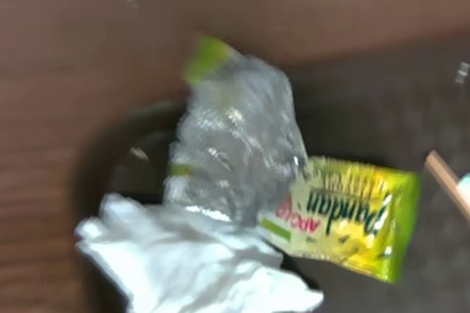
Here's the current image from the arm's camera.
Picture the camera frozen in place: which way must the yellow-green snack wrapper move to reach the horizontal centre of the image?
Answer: left
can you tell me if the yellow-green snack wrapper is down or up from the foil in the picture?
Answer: down
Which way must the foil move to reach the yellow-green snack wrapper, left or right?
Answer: right
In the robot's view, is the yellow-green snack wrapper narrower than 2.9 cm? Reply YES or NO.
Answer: NO
